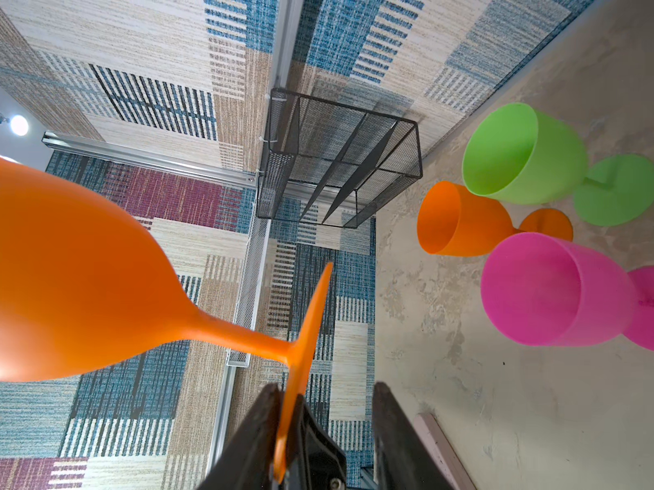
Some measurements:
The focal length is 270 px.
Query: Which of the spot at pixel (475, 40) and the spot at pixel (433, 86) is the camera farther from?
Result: The spot at pixel (433, 86)
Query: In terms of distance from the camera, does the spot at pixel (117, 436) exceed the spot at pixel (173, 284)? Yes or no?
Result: Yes
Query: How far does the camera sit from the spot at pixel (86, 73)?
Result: Roughly 52.1 cm
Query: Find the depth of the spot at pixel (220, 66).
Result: Roughly 50.2 cm
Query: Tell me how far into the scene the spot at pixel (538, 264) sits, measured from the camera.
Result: Roughly 25.9 cm
